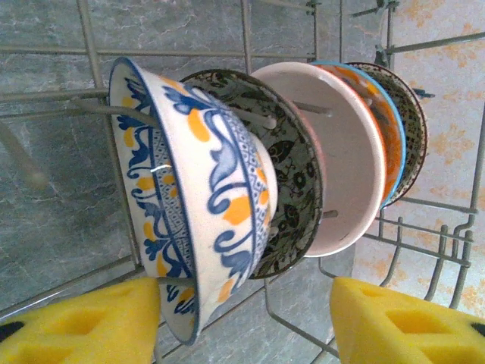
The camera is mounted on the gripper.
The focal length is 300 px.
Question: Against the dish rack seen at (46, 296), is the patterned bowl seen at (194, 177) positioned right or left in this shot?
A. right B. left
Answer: A

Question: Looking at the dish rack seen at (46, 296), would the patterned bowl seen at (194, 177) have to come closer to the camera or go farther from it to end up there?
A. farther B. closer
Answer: A

